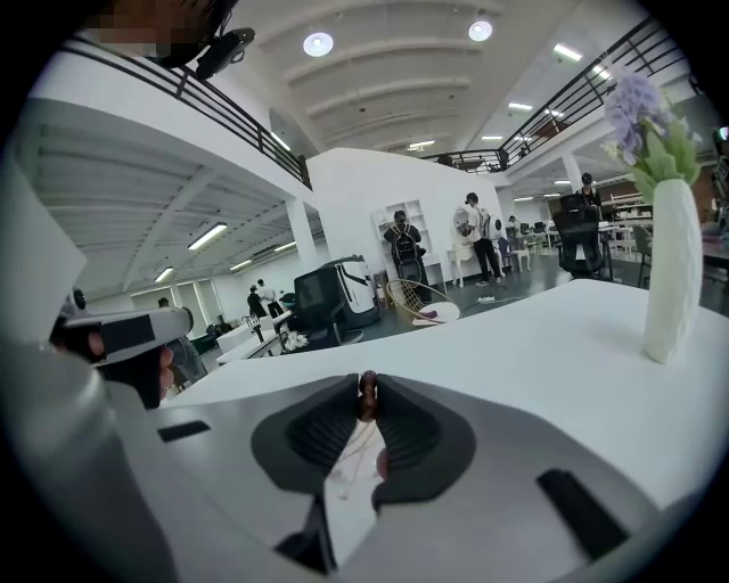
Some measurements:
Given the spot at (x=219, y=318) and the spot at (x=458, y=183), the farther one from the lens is the spot at (x=219, y=318).
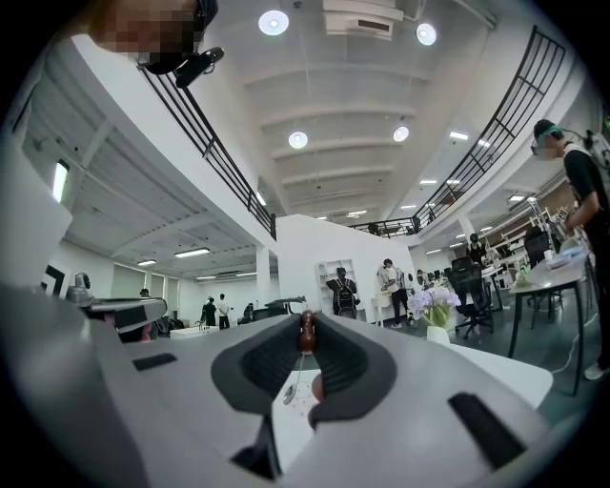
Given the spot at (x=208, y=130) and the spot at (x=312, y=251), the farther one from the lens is the spot at (x=312, y=251).
